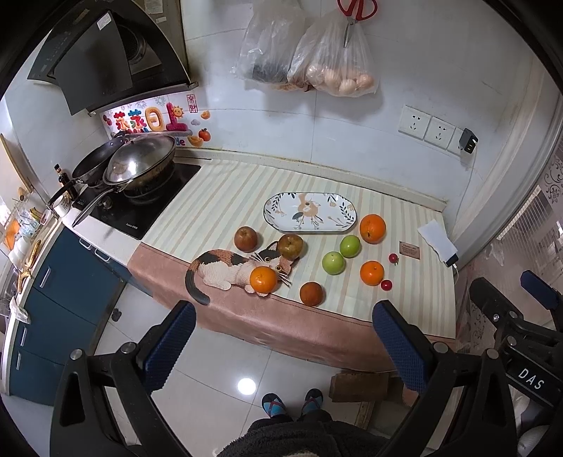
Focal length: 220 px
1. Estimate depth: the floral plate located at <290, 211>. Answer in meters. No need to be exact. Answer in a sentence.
From the look of it, the floral plate located at <290, 211> is 0.66 meters from the camera.
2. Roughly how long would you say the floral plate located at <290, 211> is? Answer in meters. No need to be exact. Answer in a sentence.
The real-world length of the floral plate located at <290, 211> comes to approximately 0.28 meters.
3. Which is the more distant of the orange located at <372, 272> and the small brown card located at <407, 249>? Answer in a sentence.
From the camera's viewpoint, the farther of the orange located at <372, 272> and the small brown card located at <407, 249> is the small brown card.
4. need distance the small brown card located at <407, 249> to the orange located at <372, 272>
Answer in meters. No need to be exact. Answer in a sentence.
Taking depth into account, the small brown card located at <407, 249> and the orange located at <372, 272> are 0.19 meters apart.
